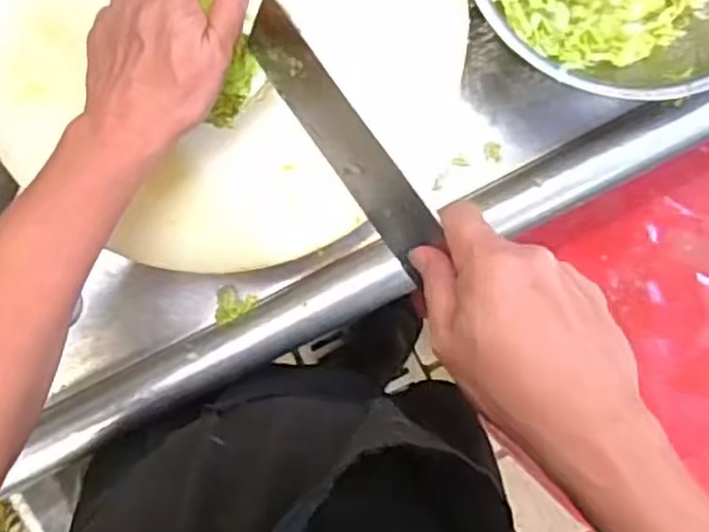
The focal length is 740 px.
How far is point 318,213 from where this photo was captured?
526 millimetres

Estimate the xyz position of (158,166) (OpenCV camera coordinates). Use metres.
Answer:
(-0.139, -0.070, 0.505)

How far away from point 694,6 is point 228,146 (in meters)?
0.39

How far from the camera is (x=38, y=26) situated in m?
0.49

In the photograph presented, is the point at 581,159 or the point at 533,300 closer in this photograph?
the point at 533,300

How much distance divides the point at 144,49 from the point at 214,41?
0.134 feet

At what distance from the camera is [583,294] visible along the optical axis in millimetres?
374

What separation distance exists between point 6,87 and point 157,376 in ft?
0.80

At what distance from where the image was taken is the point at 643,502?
1.110 feet

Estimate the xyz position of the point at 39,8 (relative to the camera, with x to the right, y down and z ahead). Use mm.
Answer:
(-224, -183, 488)

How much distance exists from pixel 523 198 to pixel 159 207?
27.5cm

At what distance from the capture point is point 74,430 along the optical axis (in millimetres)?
544

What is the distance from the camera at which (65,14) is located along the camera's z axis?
489 mm

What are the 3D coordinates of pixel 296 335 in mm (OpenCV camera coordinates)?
(-47, 52, 573)

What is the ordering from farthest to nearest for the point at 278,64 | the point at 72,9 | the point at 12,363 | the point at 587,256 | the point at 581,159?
the point at 587,256 > the point at 581,159 > the point at 72,9 > the point at 278,64 > the point at 12,363

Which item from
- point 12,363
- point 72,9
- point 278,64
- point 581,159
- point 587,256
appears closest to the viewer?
point 12,363

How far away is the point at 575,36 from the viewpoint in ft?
1.95

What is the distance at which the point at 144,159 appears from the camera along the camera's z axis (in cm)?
41.0

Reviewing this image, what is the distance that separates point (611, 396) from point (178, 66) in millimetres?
279

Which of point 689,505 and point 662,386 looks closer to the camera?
point 689,505

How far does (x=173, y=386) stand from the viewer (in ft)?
1.85

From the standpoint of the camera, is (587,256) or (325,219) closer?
(325,219)

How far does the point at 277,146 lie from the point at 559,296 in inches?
9.10
